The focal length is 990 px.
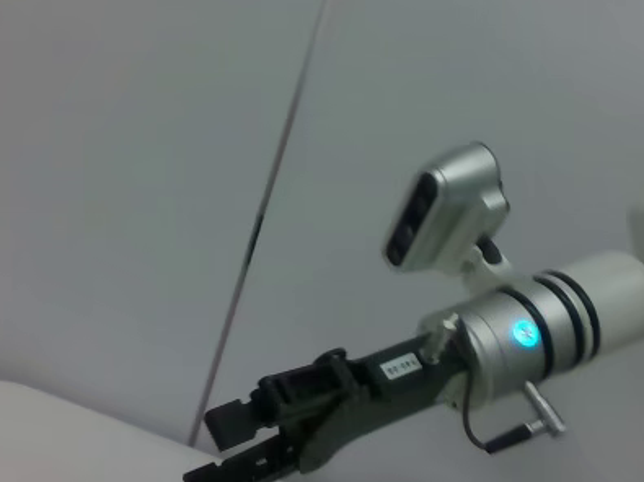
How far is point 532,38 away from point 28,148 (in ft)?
1.41

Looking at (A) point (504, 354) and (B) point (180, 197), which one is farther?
(B) point (180, 197)

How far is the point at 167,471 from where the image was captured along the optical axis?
74.2cm

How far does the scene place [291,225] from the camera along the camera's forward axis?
0.82m

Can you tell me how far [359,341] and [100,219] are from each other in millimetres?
245

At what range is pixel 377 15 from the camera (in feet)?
2.61

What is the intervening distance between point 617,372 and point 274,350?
26.4 cm

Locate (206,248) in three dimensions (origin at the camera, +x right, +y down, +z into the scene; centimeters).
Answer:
(-9.7, 0.6, 82.9)

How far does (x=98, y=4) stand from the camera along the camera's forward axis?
2.745 ft

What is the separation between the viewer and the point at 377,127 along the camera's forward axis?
0.80m

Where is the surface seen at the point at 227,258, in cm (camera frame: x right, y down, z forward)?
(-7.9, 1.4, 82.6)

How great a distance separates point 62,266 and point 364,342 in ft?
0.89

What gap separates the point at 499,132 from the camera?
78.3cm

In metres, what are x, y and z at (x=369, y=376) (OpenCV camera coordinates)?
(0.027, 0.077, 0.567)

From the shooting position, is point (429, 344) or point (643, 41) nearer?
point (429, 344)

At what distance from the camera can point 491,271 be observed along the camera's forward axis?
0.65 metres

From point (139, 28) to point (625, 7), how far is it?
38.5 centimetres

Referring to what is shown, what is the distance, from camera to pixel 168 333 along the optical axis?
32.94 inches

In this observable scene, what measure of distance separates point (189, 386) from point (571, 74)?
0.40 m

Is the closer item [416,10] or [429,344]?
[429,344]

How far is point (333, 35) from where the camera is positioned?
803 millimetres
